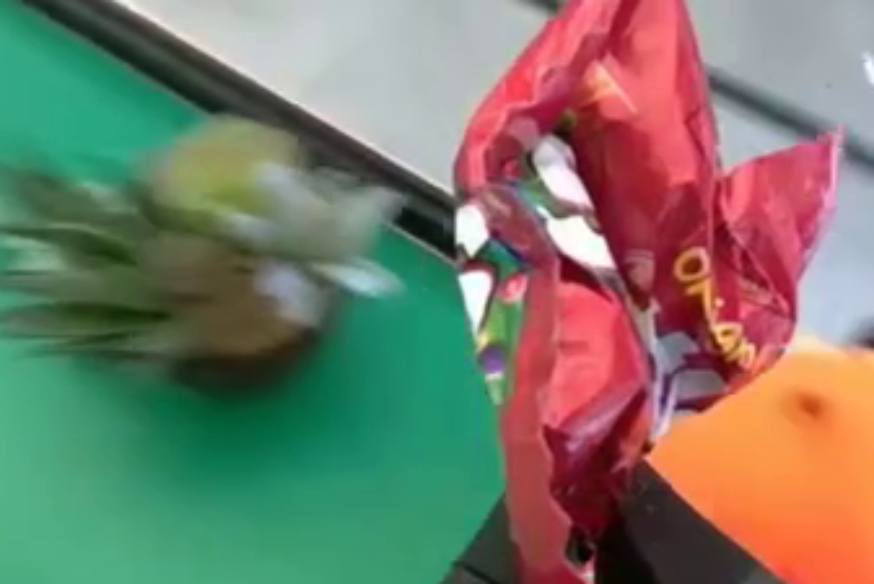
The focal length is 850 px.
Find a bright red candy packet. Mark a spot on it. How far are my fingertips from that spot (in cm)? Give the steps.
Where the fingertips would meet: at (583, 505), depth ≈ 10.9 cm
Bright red candy packet: at (647, 333), depth ≈ 8.9 cm
Forward = object depth - fingertip depth = 8.9 - 10.9 = -2.0 cm
Right of the fingertips ≈ 0.5 cm
Down from the fingertips ≈ -2.1 cm
Distance = √(forward² + right² + down²) = √((-2.0)² + 0.5² + (-2.1)²) = 2.9 cm
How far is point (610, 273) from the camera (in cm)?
8.5
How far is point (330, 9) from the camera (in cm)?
173.4
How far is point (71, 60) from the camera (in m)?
0.454
